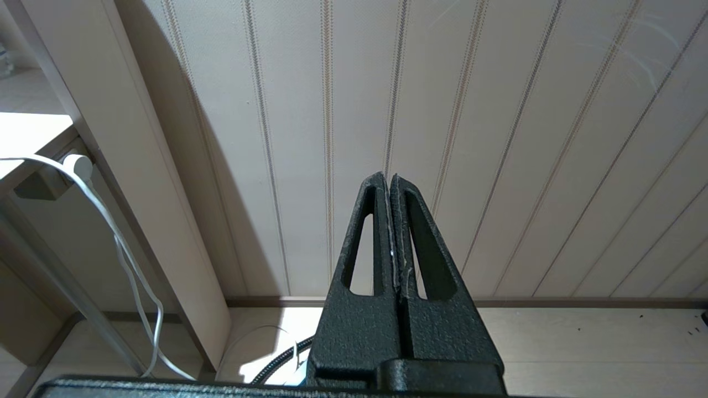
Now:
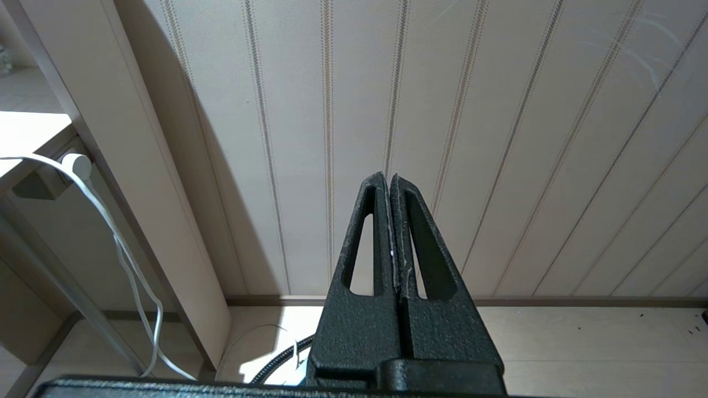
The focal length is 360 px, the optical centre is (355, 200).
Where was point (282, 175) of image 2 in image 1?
[282, 176]
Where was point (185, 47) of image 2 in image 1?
[185, 49]
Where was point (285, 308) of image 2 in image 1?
[285, 309]
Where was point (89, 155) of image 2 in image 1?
[90, 156]
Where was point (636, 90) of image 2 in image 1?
[634, 91]
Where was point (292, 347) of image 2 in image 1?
[292, 348]
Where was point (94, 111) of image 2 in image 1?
[96, 112]
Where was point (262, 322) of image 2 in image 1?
[262, 323]
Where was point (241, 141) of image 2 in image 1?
[241, 142]
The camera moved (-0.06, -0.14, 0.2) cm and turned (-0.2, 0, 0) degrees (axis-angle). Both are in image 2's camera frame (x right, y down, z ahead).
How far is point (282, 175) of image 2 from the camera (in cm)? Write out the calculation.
In image 1: (282, 176)
Lens distortion: small
With the camera's turn undone = (282, 176) rotated by (0.2, 0, 0) degrees = (282, 175)
Shift in x = 282 - 282 = 0 px, too small to triangulate
Depth by eye: about 76.7 cm
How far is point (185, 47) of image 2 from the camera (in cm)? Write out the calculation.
In image 1: (185, 49)
Lens distortion: small
With the camera's turn undone = (185, 49) rotated by (0.2, 0, 0) degrees = (185, 48)
Shift in y = 48 - 47 = 1 px, too small to triangulate
Depth by eye: about 59.8 cm
